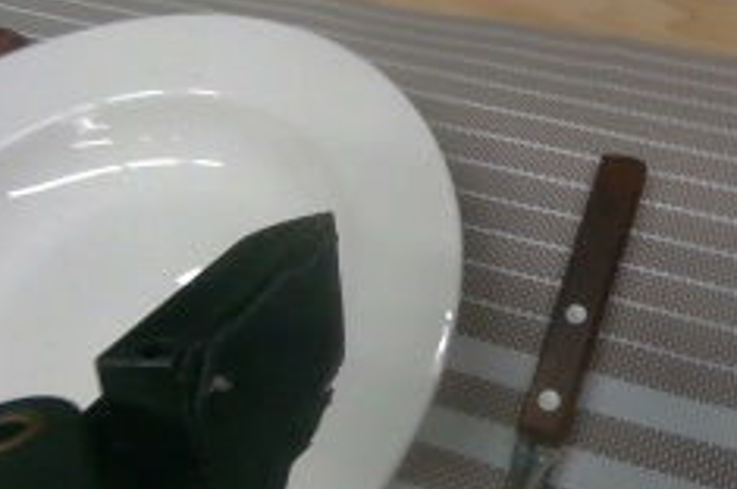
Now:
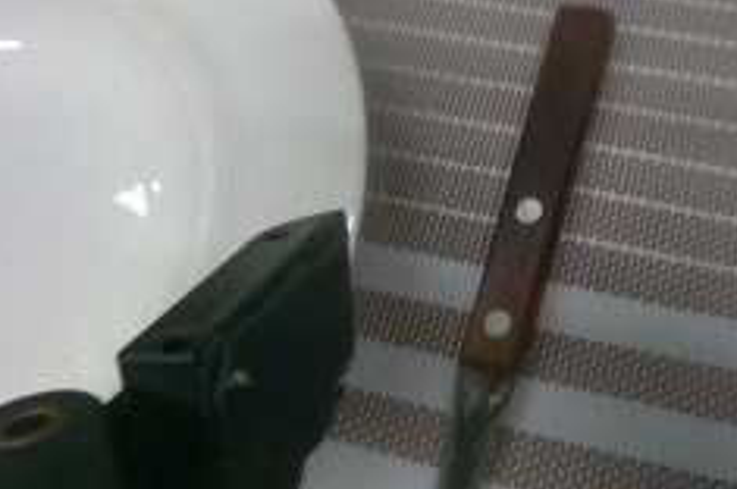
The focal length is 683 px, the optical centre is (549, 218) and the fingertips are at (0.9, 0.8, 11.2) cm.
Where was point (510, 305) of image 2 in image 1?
[558, 387]
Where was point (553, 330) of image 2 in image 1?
[590, 409]
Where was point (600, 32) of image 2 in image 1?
[636, 173]
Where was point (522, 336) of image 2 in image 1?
[567, 413]
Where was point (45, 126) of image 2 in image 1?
[211, 226]
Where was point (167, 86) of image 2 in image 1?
[305, 201]
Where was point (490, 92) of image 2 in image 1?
[547, 218]
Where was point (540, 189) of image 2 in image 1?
[585, 297]
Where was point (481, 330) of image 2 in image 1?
[536, 405]
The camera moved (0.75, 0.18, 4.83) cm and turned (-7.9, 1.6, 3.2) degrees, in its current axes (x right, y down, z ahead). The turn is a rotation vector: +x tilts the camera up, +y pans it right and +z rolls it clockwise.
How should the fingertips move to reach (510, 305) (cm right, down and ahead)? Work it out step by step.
Same point in image 1: (558, 387)
Lens distortion: small
Corrected for the turn = (558, 387) rotated by (7.9, -1.6, -3.2) degrees = (546, 290)
Shift in x = 546 - 510 = 36 px
Pixels from centre = 546 - 549 = -3 px
Depth = (focal length * move right - pixels from centre * move ahead) / shift = (683 * 0.75 - (-3) * 4.83) / 36 = (512.25 - (-14.49)) / 36 = 526.74 / 36 = 14.6 cm
Right of the camera = (x - centre x) * depth / focal length = (510 - 549) * 14.6 / 683 = -0.8 cm
Down from the camera = (y - centre y) * depth / focal length = (305 - 218) * 14.6 / 683 = 1.9 cm
Offset = (right, down, depth) - fingertips = (-0.8, 1.9, 14.6) - (0.9, 0.8, 11.2) = (-1.7, 1.1, 3.4) cm
Between the fingers? no
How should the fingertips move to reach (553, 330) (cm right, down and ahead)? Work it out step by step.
Same point in image 1: (590, 409)
Lens distortion: small
Corrected for the turn = (590, 409) rotated by (7.9, -1.6, -3.2) degrees = (578, 309)
Shift in x = 578 - 553 = 25 px
Pixels from centre = 578 - 549 = 29 px
Depth = (focal length * move right - pixels from centre * move ahead) / shift = (683 * 0.75 - 29 * 4.83) / 25 = (512.25 - 140.07) / 25 = 372.18 / 25 = 14.9 cm
Right of the camera = (x - centre x) * depth / focal length = (553 - 549) * 14.9 / 683 = 0.1 cm
Down from the camera = (y - centre y) * depth / focal length = (330 - 218) * 14.9 / 683 = 2.4 cm
Offset = (right, down, depth) - fingertips = (0.1, 2.4, 14.9) - (0.9, 0.8, 11.2) = (-0.8, 1.6, 3.7) cm
Between the fingers? no
